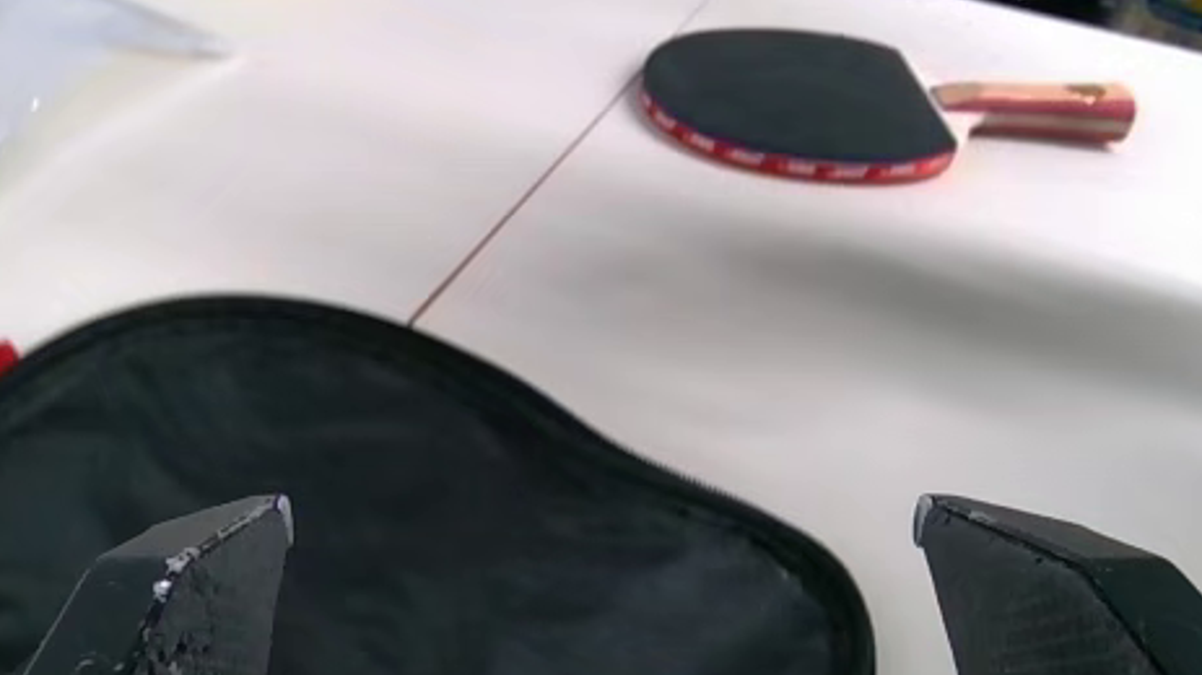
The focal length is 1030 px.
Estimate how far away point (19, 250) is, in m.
0.389
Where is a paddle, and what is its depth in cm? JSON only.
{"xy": [800, 99], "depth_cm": 52.0}
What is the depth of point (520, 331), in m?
0.375
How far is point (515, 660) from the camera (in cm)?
27.0
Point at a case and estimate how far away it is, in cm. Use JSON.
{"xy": [380, 575], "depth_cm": 28.6}
